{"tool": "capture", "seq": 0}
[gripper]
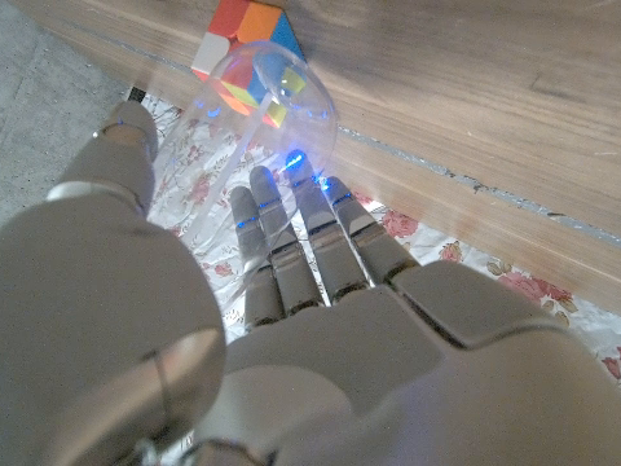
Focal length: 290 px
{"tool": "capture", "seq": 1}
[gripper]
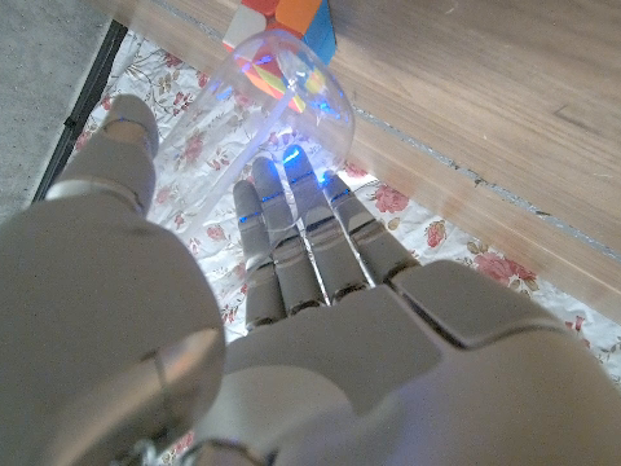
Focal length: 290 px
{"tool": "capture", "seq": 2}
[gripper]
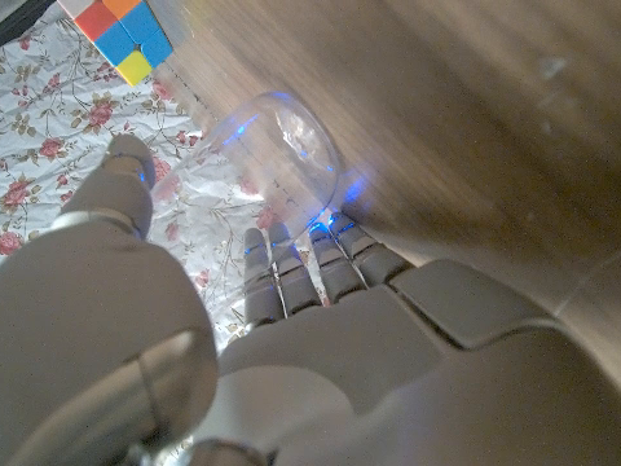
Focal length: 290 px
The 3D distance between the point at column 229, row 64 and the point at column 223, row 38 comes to 2.2 cm.
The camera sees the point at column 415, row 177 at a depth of 9.8 cm.
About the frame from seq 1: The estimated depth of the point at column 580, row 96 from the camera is 13.8 cm.
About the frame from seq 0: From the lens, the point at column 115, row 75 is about 71.7 cm away.
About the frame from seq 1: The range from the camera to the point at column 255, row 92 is 13.1 cm.
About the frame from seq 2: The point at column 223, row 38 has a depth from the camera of 14.7 cm.
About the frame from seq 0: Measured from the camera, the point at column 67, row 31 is 53.0 cm away.
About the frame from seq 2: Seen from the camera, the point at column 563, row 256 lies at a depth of 7.2 cm.
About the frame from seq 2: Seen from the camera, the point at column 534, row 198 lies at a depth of 6.7 cm.
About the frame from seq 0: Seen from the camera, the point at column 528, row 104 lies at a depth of 15.1 cm.
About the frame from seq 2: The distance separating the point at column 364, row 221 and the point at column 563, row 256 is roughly 10.6 cm.
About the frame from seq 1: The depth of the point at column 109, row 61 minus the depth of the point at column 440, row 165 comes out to 42.2 cm.
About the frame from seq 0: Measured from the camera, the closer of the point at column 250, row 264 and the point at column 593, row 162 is the point at column 250, row 264.
